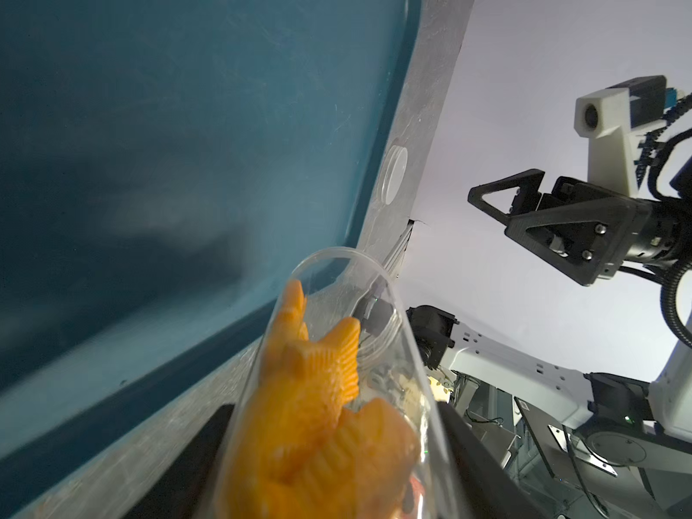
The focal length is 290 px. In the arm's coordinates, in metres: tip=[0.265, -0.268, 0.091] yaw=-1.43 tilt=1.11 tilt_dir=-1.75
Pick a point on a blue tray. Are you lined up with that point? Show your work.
Blue tray: at (146, 150)
Where the gripper would land if lowered vertically: (176, 331)
Error right in the picture ≈ 0.015 m (as if seen from straight overhead; perspective puts the point's pixel left of the landing spot)
Error up in the picture ≈ 0.065 m
Picture right, in the arm's axes = (cos(yaw), sin(yaw)) = (cos(-1.43), sin(-1.43)) = (0.140, -0.990)
Picture up, in the arm's axes = (-sin(yaw), cos(yaw)) = (0.990, 0.140)
Move = error right × picture right + error up × picture up = 0.015 × (0.140, -0.990) + 0.065 × (0.990, 0.140) = (0.066, -0.006) m
Goal = tip + move = (0.265, -0.268) + (0.066, -0.006) = (0.331, -0.274) m
Length of the move = √(0.066² + (-0.006)²) = 0.066 m
Lined up (within 0.02 m)? 0.066 ≥ 0.02, so no
